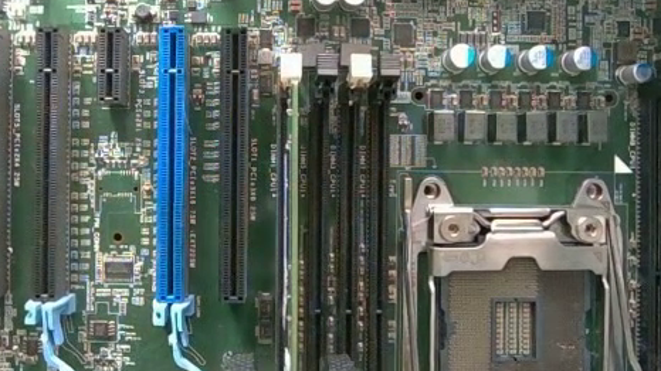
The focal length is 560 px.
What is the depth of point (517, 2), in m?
0.195
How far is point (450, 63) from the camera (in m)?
0.189
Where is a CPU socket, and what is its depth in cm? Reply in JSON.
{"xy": [512, 313], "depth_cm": 19.1}
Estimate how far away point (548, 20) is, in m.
0.195
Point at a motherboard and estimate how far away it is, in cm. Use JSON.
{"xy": [115, 201], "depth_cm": 19.3}
